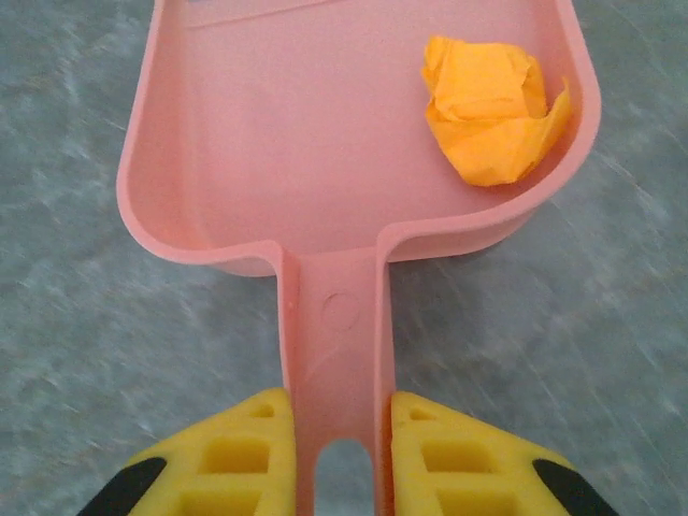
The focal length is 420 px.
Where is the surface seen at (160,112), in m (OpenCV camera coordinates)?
(-0.066, -0.050, 0.147)

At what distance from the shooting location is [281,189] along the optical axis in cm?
14.6

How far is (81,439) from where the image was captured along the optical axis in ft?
0.56

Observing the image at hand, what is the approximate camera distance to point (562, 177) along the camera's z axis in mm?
93

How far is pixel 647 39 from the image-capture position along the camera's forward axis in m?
0.14

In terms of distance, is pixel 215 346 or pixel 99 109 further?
pixel 99 109

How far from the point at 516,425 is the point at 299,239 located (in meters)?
0.09

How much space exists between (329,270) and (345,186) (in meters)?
0.04

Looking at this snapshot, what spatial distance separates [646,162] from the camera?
13.8cm

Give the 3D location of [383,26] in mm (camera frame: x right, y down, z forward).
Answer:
(13, -83, 152)

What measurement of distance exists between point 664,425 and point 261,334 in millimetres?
136

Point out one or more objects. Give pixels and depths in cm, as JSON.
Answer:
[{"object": "pink dustpan", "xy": [301, 129], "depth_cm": 14.9}, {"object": "orange scrap", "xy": [488, 109], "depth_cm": 11.5}]

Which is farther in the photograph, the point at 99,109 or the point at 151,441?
the point at 99,109

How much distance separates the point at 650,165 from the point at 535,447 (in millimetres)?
116

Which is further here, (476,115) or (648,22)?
(648,22)

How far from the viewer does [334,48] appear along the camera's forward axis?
15.4 centimetres

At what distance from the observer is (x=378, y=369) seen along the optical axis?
87 mm

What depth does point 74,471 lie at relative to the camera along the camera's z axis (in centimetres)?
16.9
